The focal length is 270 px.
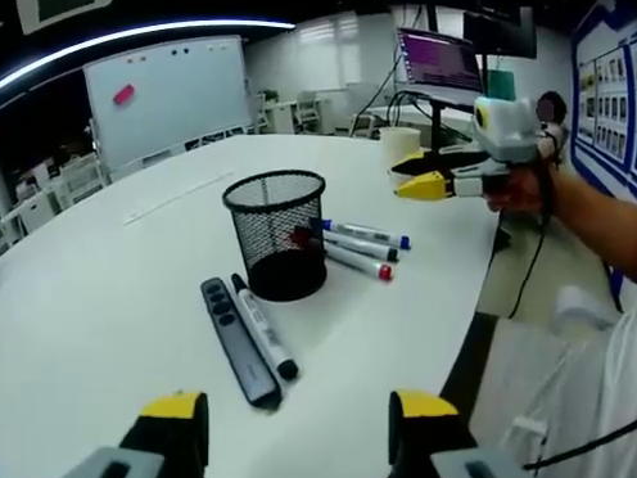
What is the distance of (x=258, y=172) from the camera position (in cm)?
61.7

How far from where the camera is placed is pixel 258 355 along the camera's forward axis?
18.2 cm

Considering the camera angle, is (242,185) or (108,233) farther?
(108,233)

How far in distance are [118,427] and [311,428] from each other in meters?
0.154

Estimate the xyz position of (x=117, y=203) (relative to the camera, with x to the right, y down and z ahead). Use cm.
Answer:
(-56.3, -11.5, 60.7)

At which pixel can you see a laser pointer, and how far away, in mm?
(238, 342), 191 mm

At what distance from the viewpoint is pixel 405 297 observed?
0.240 meters

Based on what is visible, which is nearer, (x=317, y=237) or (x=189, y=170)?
(x=317, y=237)

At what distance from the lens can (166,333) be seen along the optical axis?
216 mm

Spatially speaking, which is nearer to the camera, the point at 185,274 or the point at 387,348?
the point at 387,348

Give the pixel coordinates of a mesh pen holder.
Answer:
(276, 234)

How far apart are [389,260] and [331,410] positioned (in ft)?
0.570

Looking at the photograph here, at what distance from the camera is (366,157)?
2.166 ft

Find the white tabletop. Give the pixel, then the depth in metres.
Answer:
(108, 311), 0.242 metres

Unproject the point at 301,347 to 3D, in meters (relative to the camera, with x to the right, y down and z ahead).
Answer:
(-0.013, 0.085, 0.201)

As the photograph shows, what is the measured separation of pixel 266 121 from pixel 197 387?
14.455 ft

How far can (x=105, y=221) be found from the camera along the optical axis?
1.639 ft

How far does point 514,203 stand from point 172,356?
1.368 ft

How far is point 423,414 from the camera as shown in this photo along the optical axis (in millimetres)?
80

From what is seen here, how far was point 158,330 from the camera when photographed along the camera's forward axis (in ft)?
0.716
